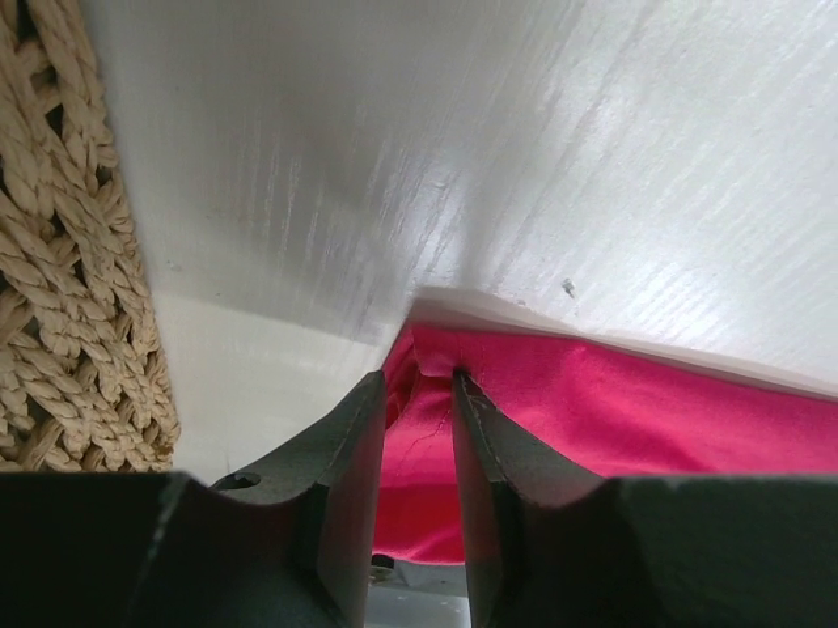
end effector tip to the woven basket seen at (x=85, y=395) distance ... 0.08 meters
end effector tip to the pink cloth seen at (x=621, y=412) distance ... 0.07 meters
